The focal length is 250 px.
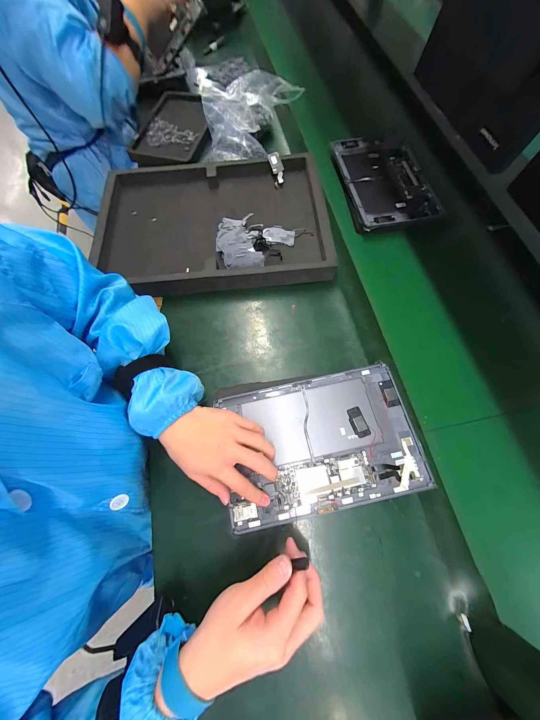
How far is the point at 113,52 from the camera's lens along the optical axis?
499mm

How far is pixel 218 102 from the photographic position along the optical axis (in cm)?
51.9

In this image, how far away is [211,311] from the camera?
444 mm

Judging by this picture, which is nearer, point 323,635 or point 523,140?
point 323,635

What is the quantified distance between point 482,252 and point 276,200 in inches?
18.72

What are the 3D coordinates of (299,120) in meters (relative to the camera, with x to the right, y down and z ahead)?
(0.075, -0.616, 0.648)

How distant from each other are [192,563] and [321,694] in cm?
18.9

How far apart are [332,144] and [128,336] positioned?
23.76 inches

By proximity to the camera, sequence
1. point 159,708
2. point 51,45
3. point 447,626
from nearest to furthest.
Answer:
1. point 159,708
2. point 447,626
3. point 51,45

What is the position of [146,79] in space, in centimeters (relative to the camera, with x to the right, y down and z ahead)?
(-32.1, -72.8, 65.4)

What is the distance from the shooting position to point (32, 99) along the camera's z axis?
0.571m

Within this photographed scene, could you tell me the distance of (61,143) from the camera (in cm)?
68.3

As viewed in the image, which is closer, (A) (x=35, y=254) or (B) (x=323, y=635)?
(A) (x=35, y=254)

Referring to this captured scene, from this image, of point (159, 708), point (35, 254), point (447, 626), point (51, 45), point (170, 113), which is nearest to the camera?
point (159, 708)

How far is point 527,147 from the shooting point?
1.567 feet

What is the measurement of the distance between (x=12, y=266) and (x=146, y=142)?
1.800 feet

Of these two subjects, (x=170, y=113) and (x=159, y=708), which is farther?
(x=170, y=113)

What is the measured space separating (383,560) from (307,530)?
9.7cm

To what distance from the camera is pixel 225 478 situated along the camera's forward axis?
290mm

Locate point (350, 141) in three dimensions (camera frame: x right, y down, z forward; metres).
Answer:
(0.181, -0.491, 0.565)

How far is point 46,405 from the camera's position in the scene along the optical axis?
0.216 meters

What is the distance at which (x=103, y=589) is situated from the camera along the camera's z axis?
28.5cm

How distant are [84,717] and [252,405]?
316mm
